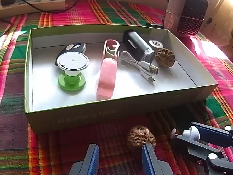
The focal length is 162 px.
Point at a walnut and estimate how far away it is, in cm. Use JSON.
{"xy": [141, 139], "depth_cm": 13.4}
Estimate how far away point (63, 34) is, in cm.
20.9
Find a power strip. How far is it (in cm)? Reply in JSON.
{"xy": [20, 6], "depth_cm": 27.0}
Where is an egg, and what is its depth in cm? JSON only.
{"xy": [191, 133], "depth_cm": 15.0}
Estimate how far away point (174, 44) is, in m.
0.267
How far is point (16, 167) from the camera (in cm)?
11.2
